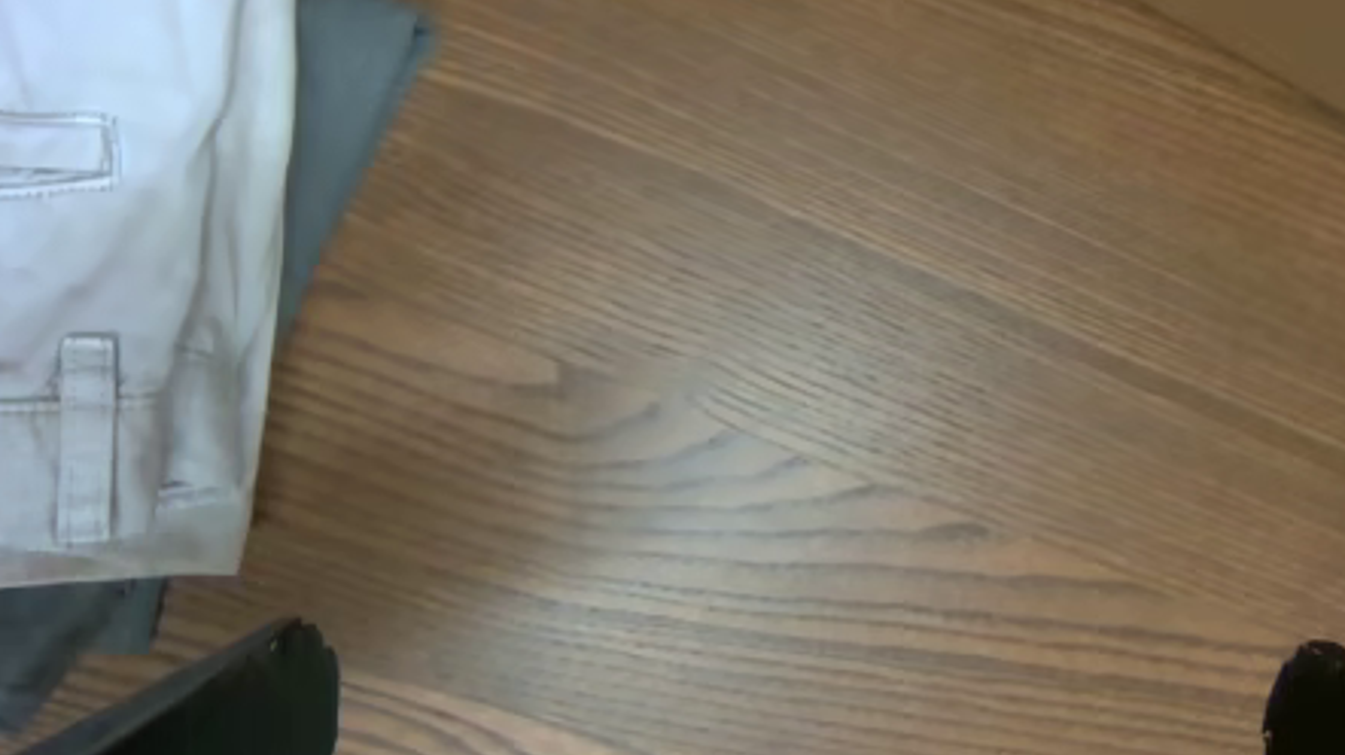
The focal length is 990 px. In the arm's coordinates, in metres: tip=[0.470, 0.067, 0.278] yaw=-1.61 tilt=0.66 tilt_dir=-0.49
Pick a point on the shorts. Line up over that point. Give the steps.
Shorts: pixel (13, 141)
Spot straight below the gripper: (557, 509)
Error right in the image ≈ -0.152 m
Error up in the image ≈ 0.101 m
Image right, in the arm's axes = (cos(yaw), sin(yaw)) = (cos(-1.61), sin(-1.61)) = (-0.039, -0.999)
Image up, in the arm's axes = (-sin(yaw), cos(yaw)) = (0.999, -0.039)
Move = error right × image right + error up × image up = -0.152 × (-0.039, -0.999) + 0.101 × (0.999, -0.039) = (0.107, 0.148) m
New position = tip + move = (0.470, 0.067) + (0.107, 0.148) = (0.577, 0.215) m
Length of the move = √(0.107² + 0.148²) = 0.183 m
Already lined up (within 0.02 m)? 0.183 ≥ 0.02, so no
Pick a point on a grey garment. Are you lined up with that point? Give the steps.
Grey garment: pixel (357, 68)
Spot straight below the gripper: (557, 509)
Error right in the image ≈ -0.075 m
Error up in the image ≈ 0.148 m
Image right, in the arm's axes = (cos(yaw), sin(yaw)) = (cos(-1.61), sin(-1.61)) = (-0.039, -0.999)
Image up, in the arm's axes = (-sin(yaw), cos(yaw)) = (0.999, -0.039)
Move = error right × image right + error up × image up = -0.075 × (-0.039, -0.999) + 0.148 × (0.999, -0.039) = (0.151, 0.069) m
New position = tip + move = (0.470, 0.067) + (0.151, 0.069) = (0.621, 0.136) m
Length of the move = √(0.151² + 0.069²) = 0.166 m
Lined up (within 0.02 m)? 0.166 ≥ 0.02, so no
